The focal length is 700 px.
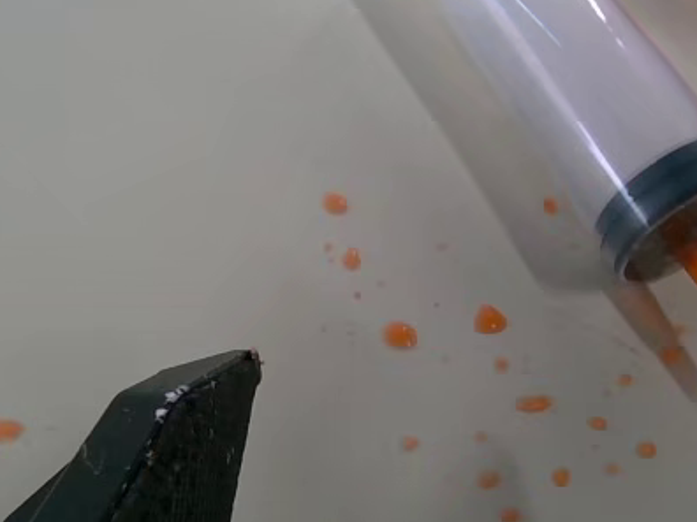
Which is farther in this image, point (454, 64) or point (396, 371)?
point (454, 64)

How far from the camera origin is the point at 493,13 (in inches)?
6.61

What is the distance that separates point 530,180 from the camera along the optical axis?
172mm

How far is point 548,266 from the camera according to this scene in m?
0.157

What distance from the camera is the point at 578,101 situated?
5.96 inches

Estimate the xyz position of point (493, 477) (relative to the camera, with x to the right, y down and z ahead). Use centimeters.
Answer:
(2.7, 4.1, 12.6)

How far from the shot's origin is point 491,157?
17.4 centimetres

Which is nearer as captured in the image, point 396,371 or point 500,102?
point 396,371

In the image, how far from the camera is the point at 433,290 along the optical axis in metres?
0.151

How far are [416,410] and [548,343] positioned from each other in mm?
34

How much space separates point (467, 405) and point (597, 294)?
44mm

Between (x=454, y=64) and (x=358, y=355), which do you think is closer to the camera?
(x=358, y=355)

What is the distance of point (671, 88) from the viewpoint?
5.77 inches

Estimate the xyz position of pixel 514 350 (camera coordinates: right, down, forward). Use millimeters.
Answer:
(35, 19, 144)

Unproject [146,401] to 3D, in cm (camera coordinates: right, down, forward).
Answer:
(-2.1, 1.5, 7.5)

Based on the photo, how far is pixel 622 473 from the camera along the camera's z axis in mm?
127

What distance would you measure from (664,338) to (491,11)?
0.088 m

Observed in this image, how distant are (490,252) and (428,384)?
38mm

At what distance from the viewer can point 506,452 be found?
5.10 inches

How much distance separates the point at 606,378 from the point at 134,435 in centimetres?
10.4

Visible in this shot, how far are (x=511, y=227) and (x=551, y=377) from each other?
39mm
